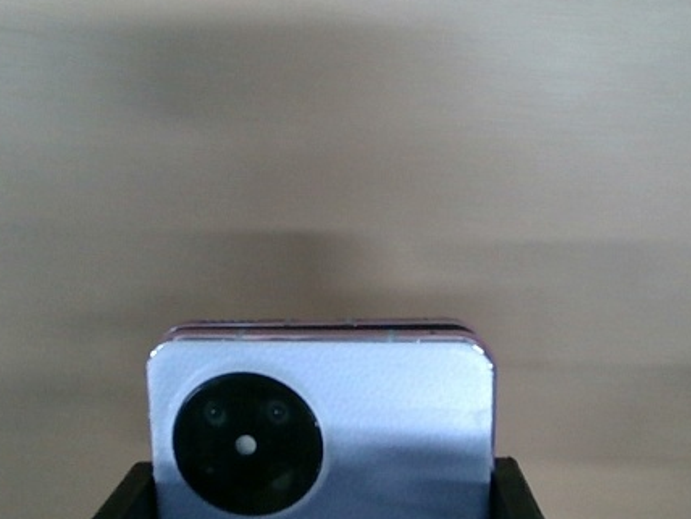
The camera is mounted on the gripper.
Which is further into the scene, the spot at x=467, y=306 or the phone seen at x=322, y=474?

The spot at x=467, y=306 is further away.

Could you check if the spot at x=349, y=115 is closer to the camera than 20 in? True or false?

true

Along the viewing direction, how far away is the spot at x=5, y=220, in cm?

Approximately 23.8 cm.

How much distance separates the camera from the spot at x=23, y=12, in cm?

Somewhere near 21.4 cm.

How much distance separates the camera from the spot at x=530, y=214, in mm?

219 mm.

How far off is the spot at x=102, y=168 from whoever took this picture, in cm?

Somewhere near 22.8 cm.

